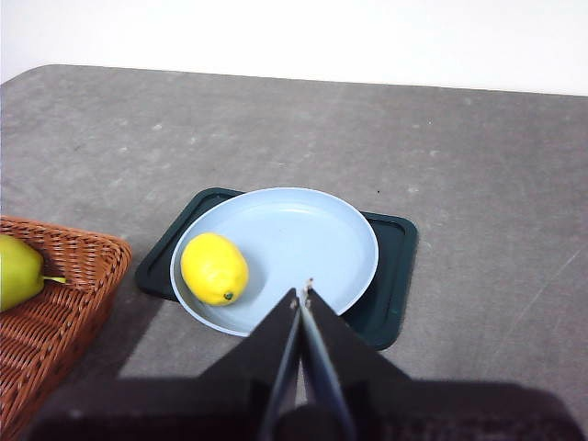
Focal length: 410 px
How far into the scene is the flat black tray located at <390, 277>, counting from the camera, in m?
0.40
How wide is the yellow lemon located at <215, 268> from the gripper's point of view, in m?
0.07
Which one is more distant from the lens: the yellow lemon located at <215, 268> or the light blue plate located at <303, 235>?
light blue plate
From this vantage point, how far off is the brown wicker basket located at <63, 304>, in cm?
40
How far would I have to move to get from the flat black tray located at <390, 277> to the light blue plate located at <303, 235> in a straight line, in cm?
10
